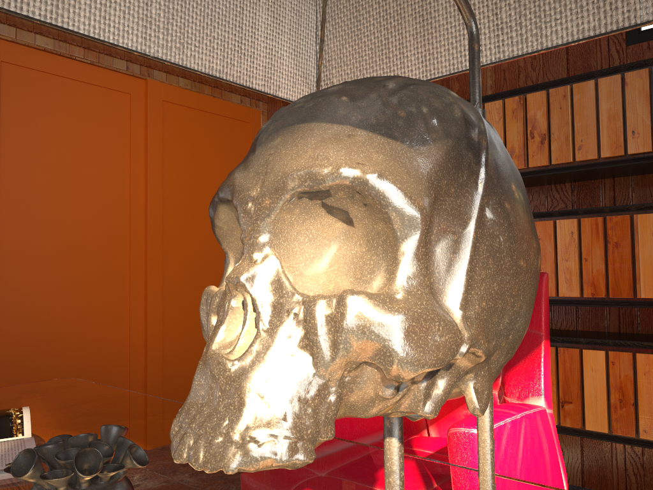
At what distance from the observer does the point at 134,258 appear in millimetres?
3100

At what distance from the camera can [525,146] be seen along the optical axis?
7.84 feet

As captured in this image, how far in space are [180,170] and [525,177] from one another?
76.7 inches

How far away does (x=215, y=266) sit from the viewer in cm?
350

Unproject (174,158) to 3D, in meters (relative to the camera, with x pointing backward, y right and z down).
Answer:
(-3.31, -0.89, -0.51)

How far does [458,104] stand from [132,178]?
10.2 feet

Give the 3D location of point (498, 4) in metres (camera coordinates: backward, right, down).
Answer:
(-0.36, 0.11, -0.15)

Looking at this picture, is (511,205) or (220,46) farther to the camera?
(220,46)

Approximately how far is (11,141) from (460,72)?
110 inches

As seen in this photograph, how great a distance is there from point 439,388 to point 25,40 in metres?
3.05

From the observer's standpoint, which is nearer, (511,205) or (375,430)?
(511,205)

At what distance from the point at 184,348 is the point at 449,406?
6.52ft

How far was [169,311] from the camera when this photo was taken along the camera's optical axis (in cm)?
324

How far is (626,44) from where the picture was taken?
2.44m

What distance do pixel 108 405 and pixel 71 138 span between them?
1.88 meters

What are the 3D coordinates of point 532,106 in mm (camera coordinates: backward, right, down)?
(-2374, 863, -582)

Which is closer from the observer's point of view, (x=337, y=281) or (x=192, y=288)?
(x=337, y=281)

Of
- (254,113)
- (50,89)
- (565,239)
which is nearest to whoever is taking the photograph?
(565,239)

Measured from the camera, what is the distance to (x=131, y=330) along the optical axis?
10.1ft

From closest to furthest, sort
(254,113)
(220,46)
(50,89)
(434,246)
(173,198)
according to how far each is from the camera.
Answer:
(434,246) < (220,46) < (50,89) < (173,198) < (254,113)

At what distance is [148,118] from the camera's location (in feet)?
10.4

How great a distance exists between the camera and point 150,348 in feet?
10.2

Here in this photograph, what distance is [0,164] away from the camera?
2.61 m
